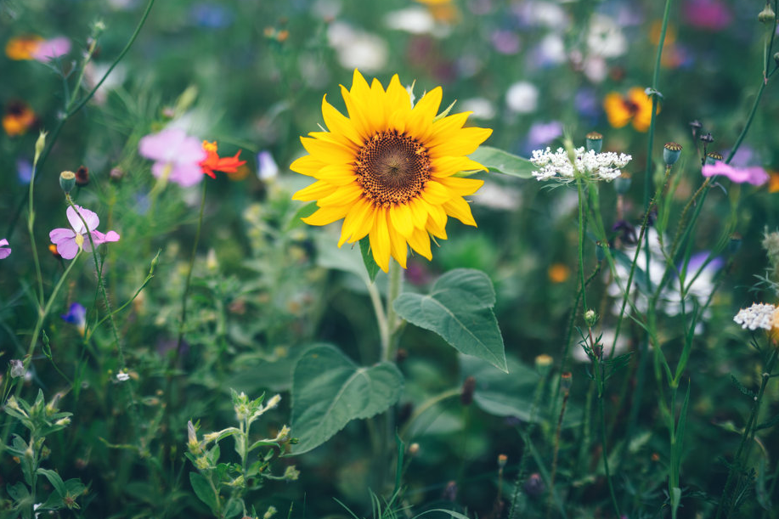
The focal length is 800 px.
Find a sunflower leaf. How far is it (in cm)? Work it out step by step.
Pixel: (336, 394)
Endpoints: (291, 414), (396, 367)
Apparent size = √((396 − 291)² + (414 − 367)²) = 115 px
True size ≈ 7.3 cm
Distance = focal length × true size ÷ apparent size = 800 × 7.3 ÷ 115 = 50.8 cm
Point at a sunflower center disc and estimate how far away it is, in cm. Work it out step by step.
Pixel: (392, 168)
Endpoints: (354, 167), (430, 169)
Apparent size = √((430 − 354)² + (169 − 167)²) = 76 px
True size ≈ 4.6 cm
Distance = focal length × true size ÷ apparent size = 800 × 4.6 ÷ 76 = 48.4 cm
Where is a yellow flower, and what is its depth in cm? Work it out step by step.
Pixel: (391, 168)
Endpoints: (301, 141), (478, 187)
Apparent size = √((478 − 301)² + (187 − 141)²) = 183 px
True size ≈ 11.0 cm
Distance = focal length × true size ÷ apparent size = 800 × 11.0 ÷ 183 = 48.1 cm
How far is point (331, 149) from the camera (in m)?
0.478
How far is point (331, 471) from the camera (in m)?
0.616
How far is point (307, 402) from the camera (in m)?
0.504
